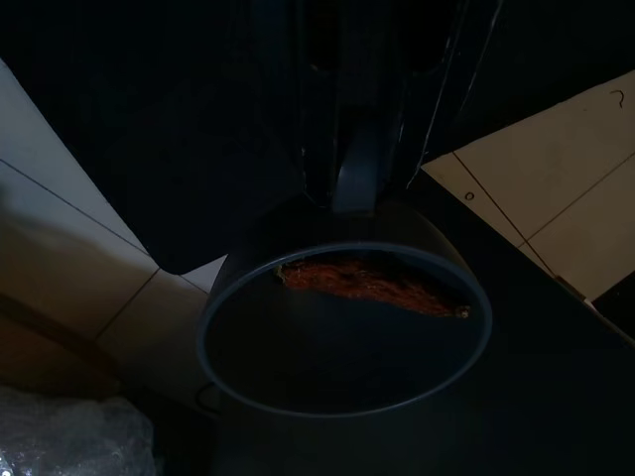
1. dist the surface at <30, 188> to the surface at <298, 284>?
1. 75 cm 2. 36 cm
1
2. dist the surface at <411, 351> to the surface at <201, 334>?
1. 17 cm 2. 9 cm
2
3. dist the surface at <96, 455> to the surface at <40, 412>?
1. 10 cm 2. 5 cm
1
4. Quick one: the surface at <411, 351> nearer the lens than the surface at <96, 455>?
1. Yes 2. No
1
5. What's the depth of the surface at <298, 284> in this frame?
1. 14 cm 2. 8 cm
1
6. Please report the distance between the lens and the surface at <201, 334>.
1. 8 cm 2. 12 cm
2
